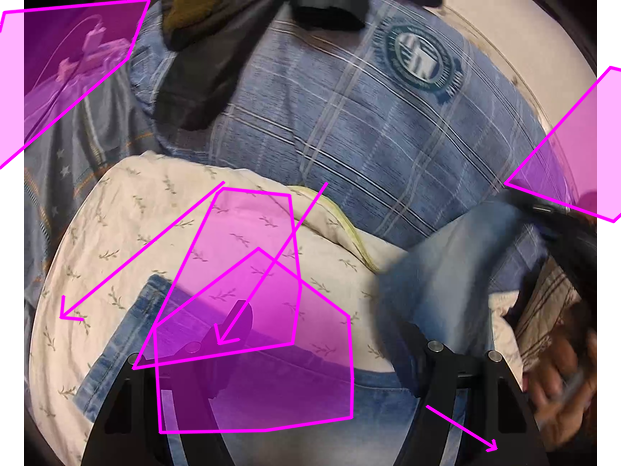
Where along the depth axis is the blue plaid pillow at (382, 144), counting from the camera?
approx. 24.1cm
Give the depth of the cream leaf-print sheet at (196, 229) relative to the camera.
approx. 20.2cm
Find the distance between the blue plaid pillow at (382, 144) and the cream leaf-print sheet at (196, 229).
approx. 23.0cm
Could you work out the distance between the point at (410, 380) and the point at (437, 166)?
approx. 26.6cm
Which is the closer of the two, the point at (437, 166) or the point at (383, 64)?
the point at (383, 64)
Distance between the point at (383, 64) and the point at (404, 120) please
approx. 7.7cm
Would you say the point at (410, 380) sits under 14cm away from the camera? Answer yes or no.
yes
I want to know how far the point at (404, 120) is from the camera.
approx. 22.5cm
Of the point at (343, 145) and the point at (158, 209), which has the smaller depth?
the point at (158, 209)
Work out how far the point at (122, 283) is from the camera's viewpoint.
approx. 13.6cm
